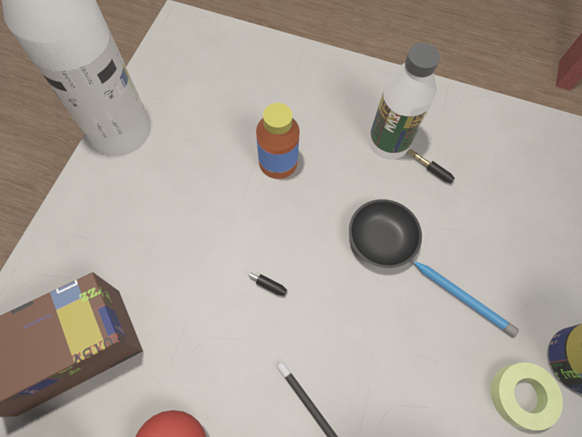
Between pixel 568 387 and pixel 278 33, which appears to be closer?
pixel 568 387

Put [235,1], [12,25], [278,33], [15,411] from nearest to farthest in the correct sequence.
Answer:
1. [12,25]
2. [15,411]
3. [278,33]
4. [235,1]

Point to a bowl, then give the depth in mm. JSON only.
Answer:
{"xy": [385, 233], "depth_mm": 514}

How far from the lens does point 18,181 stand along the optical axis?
1.380 meters

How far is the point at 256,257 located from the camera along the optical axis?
0.504 meters

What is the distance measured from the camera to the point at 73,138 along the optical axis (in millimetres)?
1443

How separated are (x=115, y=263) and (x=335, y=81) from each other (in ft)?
1.164

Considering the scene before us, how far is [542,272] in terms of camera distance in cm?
50.5

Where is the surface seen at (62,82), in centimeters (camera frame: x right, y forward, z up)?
(-21.4, 42.5, 12.7)

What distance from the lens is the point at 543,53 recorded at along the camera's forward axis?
1.619 m

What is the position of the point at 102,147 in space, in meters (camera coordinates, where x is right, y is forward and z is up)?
(-0.220, 0.533, 0.083)

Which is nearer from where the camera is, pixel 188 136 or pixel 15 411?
pixel 15 411

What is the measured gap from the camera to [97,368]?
17.10 inches

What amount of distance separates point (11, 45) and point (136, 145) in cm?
139.5

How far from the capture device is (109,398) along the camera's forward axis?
1.461ft

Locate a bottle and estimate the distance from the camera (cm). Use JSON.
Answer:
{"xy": [278, 141], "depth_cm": 47.4}

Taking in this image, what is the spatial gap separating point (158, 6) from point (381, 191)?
1471mm

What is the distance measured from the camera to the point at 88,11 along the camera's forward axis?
386mm

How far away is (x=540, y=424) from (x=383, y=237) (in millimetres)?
232
